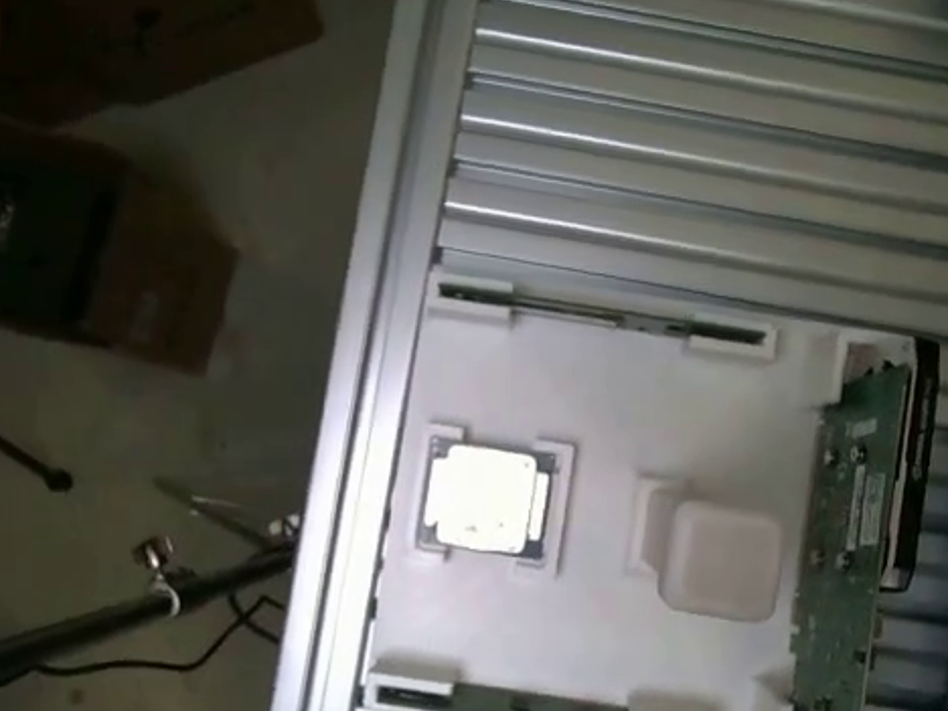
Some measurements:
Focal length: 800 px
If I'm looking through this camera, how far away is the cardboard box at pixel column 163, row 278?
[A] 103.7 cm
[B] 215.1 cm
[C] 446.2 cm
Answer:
[A] 103.7 cm
